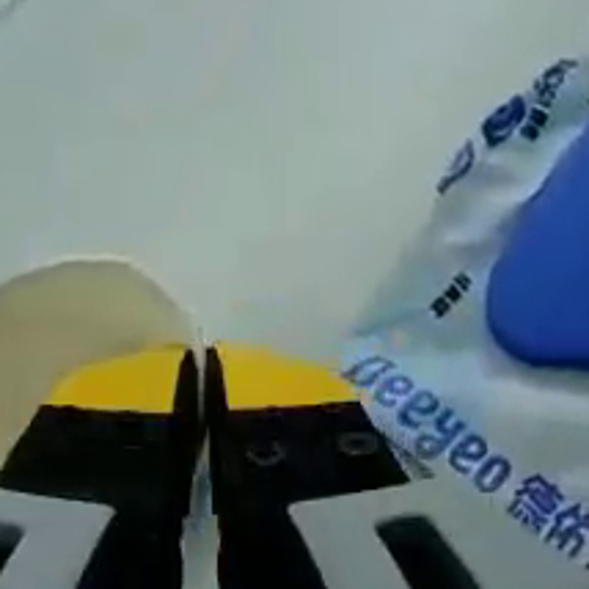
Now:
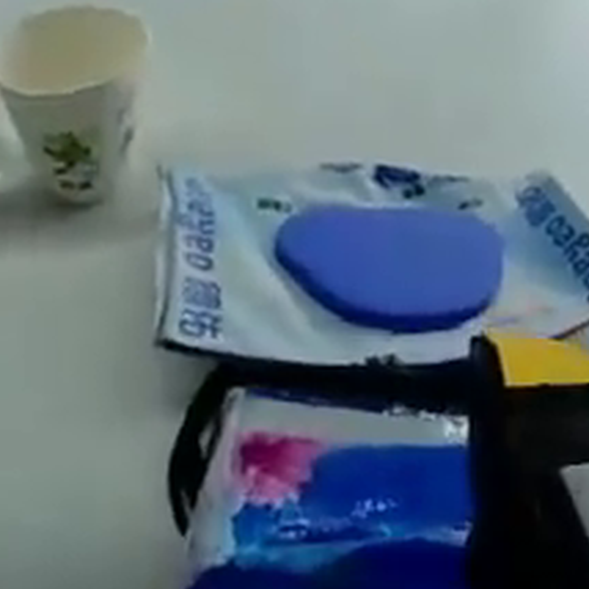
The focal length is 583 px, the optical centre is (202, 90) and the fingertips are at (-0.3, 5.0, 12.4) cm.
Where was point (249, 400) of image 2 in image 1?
out of view
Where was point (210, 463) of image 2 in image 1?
out of view
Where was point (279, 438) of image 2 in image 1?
out of view
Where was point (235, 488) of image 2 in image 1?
out of view
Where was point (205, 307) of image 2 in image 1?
[552, 512]
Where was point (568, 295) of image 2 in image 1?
out of view
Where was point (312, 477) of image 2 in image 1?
out of view
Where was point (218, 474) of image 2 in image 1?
out of view
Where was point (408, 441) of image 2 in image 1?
out of view
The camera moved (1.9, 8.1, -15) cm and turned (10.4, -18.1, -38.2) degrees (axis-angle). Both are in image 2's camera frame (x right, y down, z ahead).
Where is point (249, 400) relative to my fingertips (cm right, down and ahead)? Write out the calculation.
Match in image 1: out of view, so can't triangulate
Estimated depth ≈ 18.1 cm
Right of the camera ≈ 1.6 cm
Down from the camera ≈ 10.7 cm
Offset = (right, down, depth) − fingertips = (1.6, 10.7, 18.1) − (-0.3, 5.0, 12.4) = (1.9, 5.7, 5.7) cm
Between the fingers? no
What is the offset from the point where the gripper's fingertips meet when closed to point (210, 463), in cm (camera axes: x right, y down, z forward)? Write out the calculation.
Match in image 1: out of view, so can't triangulate
Estimated depth ≈ 16.1 cm
Right of the camera ≈ 0.3 cm
Down from the camera ≈ 12.1 cm
Offset = (right, down, depth) − fingertips = (0.3, 12.1, 16.1) − (-0.3, 5.0, 12.4) = (0.6, 7.1, 3.7) cm
Between the fingers? no
